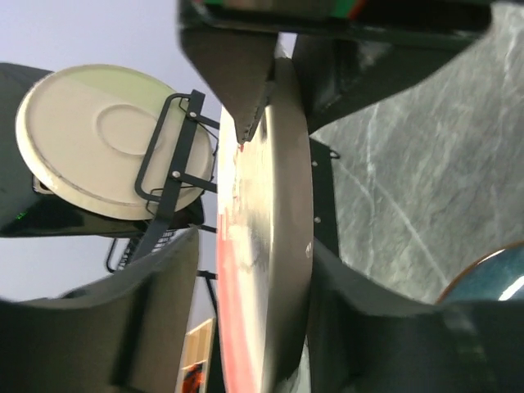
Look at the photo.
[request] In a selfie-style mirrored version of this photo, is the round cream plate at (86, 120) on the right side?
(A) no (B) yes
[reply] (B) yes
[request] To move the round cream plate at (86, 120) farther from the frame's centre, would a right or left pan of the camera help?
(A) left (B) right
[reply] (B) right
